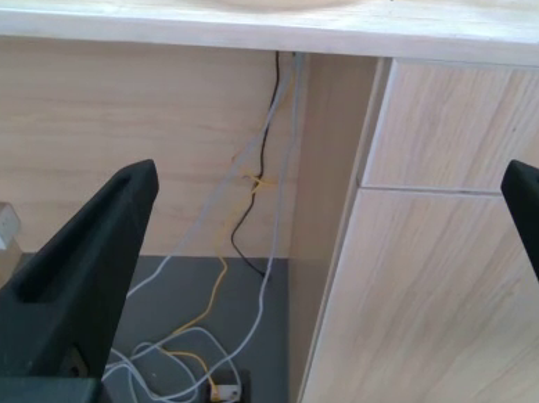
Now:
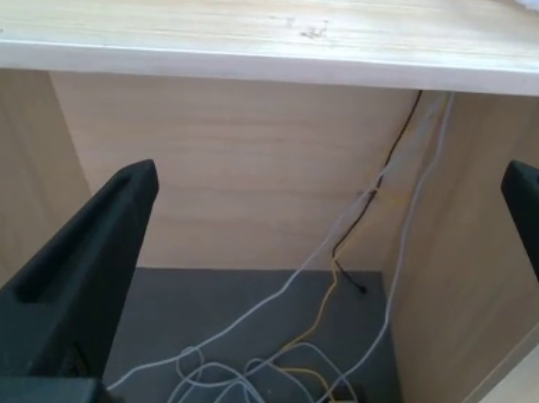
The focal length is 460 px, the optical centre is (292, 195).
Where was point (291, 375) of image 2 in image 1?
[178, 359]
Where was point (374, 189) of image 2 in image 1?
[258, 174]
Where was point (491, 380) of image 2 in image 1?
[310, 358]
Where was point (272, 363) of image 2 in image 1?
[160, 347]
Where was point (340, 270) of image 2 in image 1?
[239, 256]
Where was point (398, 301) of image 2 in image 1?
[289, 286]
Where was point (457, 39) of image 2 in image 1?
out of view
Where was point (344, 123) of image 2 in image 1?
[209, 105]
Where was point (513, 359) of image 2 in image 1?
[316, 335]
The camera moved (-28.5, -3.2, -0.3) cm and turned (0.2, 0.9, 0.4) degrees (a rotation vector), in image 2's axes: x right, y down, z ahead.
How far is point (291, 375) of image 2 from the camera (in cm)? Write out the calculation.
In image 1: (178, 359)
Lens distortion: small
Corrected for the turn = (178, 359) rotated by (-0.2, -0.9, -0.4) degrees = (171, 362)
Parallax in x = 171 - 291 = -120 px
Pixels from centre = 171 - 292 = -121 px
Depth = (focal length * move right - pixels from centre * move ahead) / parallax = (460 * (-28.5) - (-121) * (-0.3)) / (-120) = (-13110 - 36.3) / (-120) = -13146.3 / (-120) = 109.6 cm
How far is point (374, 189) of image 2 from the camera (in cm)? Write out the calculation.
In image 1: (258, 174)
Lens distortion: small
Corrected for the turn = (258, 174) rotated by (-0.2, -0.9, -0.4) degrees = (251, 176)
Parallax in x = 251 - 374 = -123 px
Pixels from centre = 251 - 292 = -41 px
Depth = (focal length * move right - pixels from centre * move ahead) / parallax = (460 * (-28.5) - (-41) * (-0.3)) / (-123) = (-13110 - 12.3) / (-123) = -13122.3 / (-123) = 106.7 cm
